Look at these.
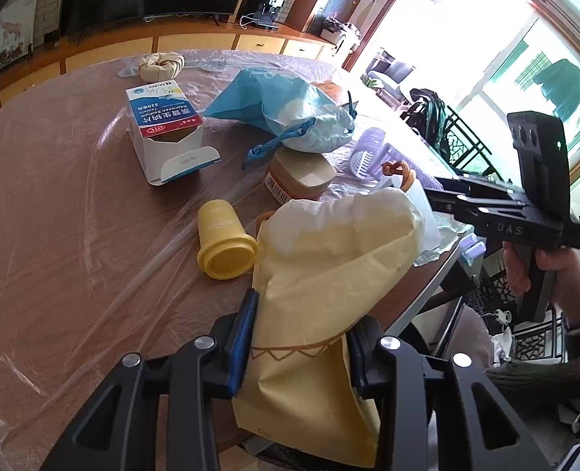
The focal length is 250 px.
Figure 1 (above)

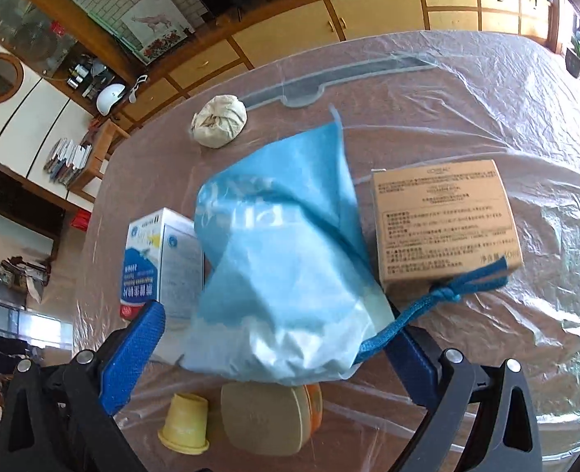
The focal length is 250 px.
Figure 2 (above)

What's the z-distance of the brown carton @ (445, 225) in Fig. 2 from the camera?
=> ~7.6 cm
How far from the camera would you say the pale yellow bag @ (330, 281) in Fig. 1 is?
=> ~8.5 cm
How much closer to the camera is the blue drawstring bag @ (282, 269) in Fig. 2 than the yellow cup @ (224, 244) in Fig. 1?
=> 4.9 cm
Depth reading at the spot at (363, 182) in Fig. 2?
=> ~15.4 cm
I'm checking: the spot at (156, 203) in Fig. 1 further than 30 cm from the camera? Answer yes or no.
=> no
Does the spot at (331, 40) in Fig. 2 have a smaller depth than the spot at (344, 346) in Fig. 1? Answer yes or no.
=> no
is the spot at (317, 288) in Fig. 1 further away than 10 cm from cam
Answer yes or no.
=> no
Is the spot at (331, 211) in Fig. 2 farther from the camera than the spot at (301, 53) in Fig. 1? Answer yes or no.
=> no
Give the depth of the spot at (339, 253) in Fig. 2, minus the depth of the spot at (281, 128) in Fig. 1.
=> -6.5 cm
